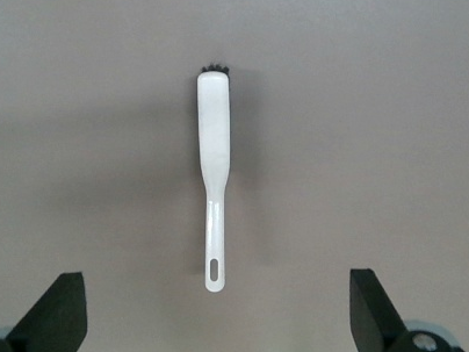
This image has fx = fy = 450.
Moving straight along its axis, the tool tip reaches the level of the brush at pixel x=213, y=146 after 392 millimetres.
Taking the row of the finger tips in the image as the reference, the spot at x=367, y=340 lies below it.
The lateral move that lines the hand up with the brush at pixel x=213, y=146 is 28 millimetres left.
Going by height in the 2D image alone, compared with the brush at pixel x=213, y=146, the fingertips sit lower.
